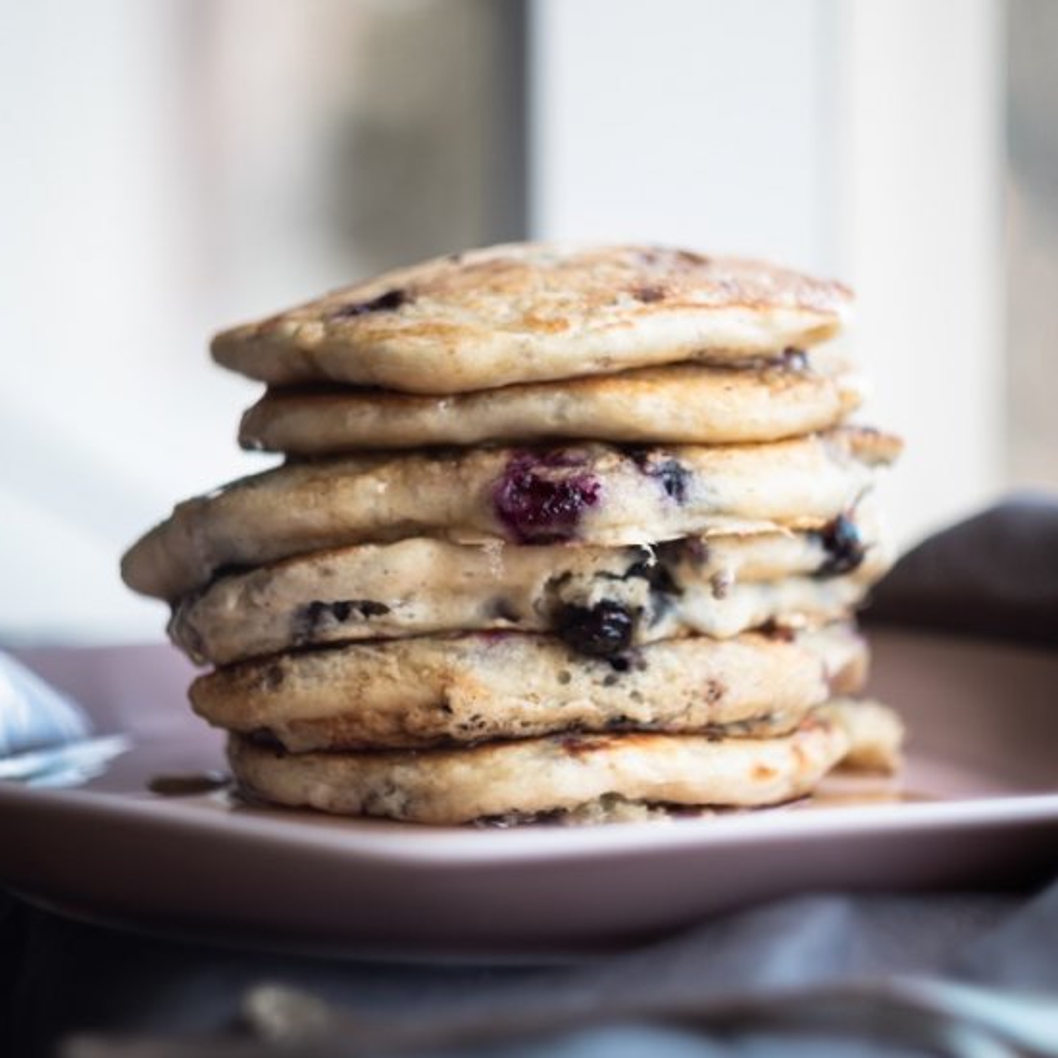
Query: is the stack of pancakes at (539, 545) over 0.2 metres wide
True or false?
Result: false
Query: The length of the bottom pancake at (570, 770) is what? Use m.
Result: 0.089 metres or so.
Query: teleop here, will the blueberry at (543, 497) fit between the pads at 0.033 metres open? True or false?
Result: true
